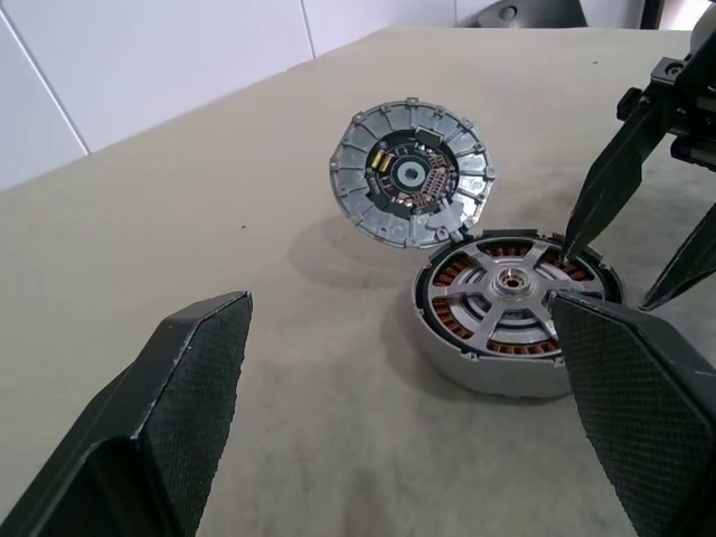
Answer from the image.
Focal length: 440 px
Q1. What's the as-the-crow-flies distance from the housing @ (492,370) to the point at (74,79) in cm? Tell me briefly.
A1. About 53.0 centimetres, straight-line.

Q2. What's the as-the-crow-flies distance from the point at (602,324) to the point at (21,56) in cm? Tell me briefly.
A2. About 56.5 centimetres, straight-line.

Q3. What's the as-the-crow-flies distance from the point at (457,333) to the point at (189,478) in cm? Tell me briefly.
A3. About 13.7 centimetres, straight-line.

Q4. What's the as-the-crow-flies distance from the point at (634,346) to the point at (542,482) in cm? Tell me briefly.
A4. About 10.3 centimetres, straight-line.

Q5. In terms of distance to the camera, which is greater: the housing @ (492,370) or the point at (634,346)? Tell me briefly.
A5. The housing @ (492,370).

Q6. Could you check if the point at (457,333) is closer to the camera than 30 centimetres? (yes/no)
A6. Yes

